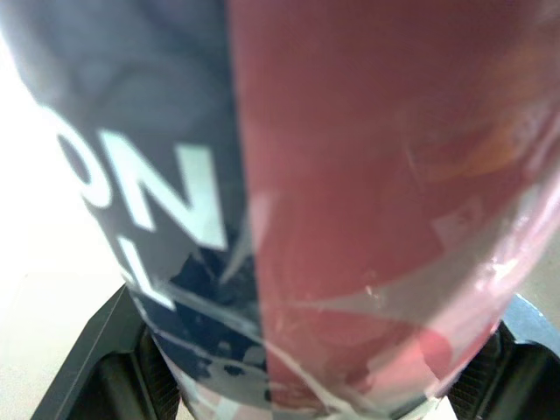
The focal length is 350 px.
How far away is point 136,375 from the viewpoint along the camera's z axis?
0.208 feet

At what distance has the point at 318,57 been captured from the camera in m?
0.036

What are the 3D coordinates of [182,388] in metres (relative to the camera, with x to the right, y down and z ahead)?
(-0.020, 0.036, 0.069)

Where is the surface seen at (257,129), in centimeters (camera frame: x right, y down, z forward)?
(-0.3, -0.9, 3.9)

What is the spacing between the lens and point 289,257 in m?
0.046

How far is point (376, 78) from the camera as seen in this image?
0.124 ft

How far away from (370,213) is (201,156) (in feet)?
0.073

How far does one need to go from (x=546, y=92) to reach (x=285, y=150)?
0.036 m

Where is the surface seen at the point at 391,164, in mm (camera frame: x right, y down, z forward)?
(14, -6, 42)

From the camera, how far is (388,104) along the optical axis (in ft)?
0.128

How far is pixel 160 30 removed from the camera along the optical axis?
0.117 ft

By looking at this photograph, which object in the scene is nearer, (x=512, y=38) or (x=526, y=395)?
(x=512, y=38)

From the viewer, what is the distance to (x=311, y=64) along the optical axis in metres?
0.037

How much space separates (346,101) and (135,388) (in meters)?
0.063

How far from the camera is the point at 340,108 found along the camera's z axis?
0.038 meters

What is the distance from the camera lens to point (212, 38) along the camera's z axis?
0.035 m

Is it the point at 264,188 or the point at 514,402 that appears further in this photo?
the point at 514,402

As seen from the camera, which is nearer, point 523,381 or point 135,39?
point 135,39

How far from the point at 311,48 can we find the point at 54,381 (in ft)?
0.217

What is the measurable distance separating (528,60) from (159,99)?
4.6 cm

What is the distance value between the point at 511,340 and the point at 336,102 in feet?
0.180
